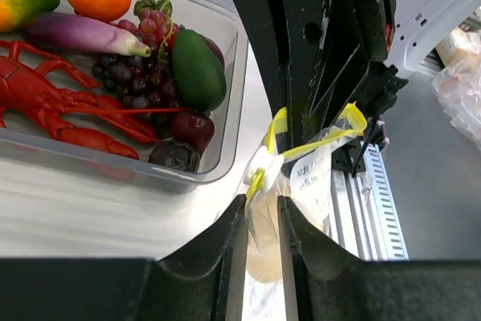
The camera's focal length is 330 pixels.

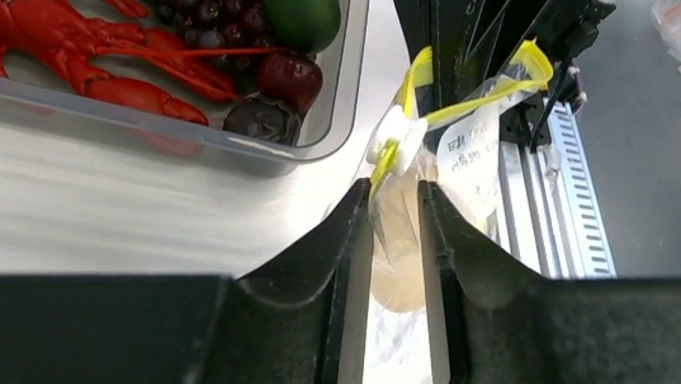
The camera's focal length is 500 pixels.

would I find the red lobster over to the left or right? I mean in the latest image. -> left
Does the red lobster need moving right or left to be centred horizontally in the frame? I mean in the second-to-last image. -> right
